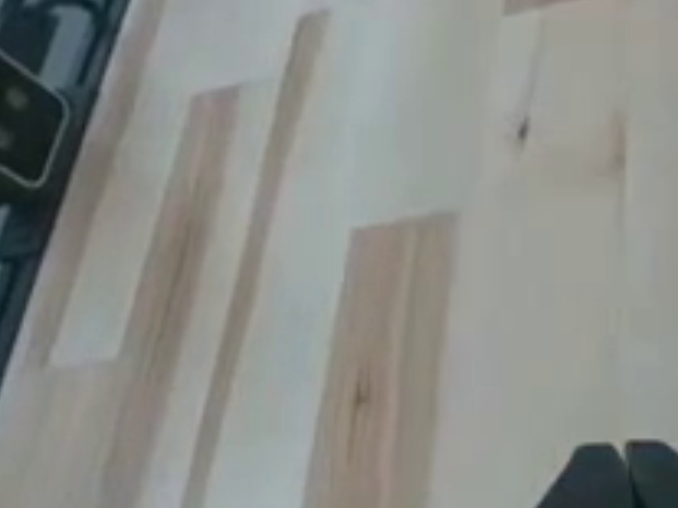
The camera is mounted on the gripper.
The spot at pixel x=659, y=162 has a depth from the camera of 11.2 in.
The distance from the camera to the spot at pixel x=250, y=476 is 12.2 in.
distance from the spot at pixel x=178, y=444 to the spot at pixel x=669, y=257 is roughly 6.3 in
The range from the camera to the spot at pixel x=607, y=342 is 10.5 in.
